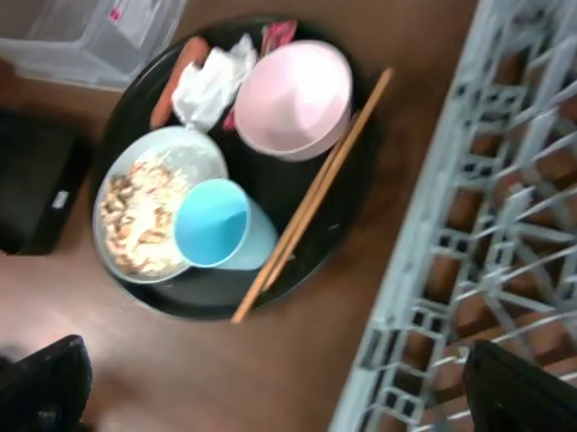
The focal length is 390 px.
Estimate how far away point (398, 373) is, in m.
0.315
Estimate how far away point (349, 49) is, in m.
0.433
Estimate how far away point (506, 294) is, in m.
0.298
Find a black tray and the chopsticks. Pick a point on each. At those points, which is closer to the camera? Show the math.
Black tray: pixel (11, 174), depth ≈ 61.8 cm
Chopsticks: pixel (319, 191), depth ≈ 38.3 cm
Depths: 38.3 < 61.8
Closer to the camera: chopsticks
